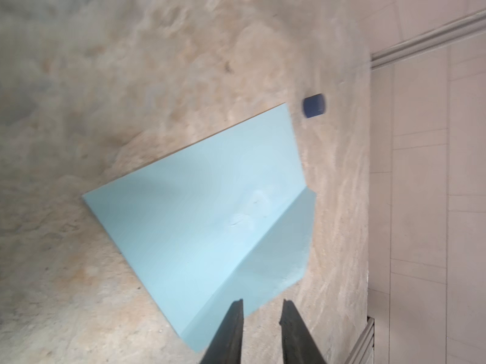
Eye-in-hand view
Operator: Scanning this photo from bottom to top, which do you reach first, the small dark blue cap seen at column 313, row 104 or the light blue envelope?
1) the light blue envelope 2) the small dark blue cap
Robot: 1
Operator: Which of the small dark blue cap seen at column 313, row 104 or the light blue envelope would a ball rolled straight from the camera at constant speed take longer to hit, if aimed at each in turn?
1) the small dark blue cap 2) the light blue envelope
Robot: 1
Operator: Would a small rightward shift of the gripper, as seen by the wrist camera, take it toward or away from the light blue envelope?
1) toward 2) away from
Robot: 2
Operator: Would a sideways shift to the camera's right take the gripper away from or toward the small dark blue cap seen at column 313, row 104?
1) toward 2) away from
Robot: 1
Operator: One person says the light blue envelope is left of the small dark blue cap seen at column 313, row 104 in the camera view; another says right. Which word did the correct person use: left or right?
1) left 2) right
Robot: 1
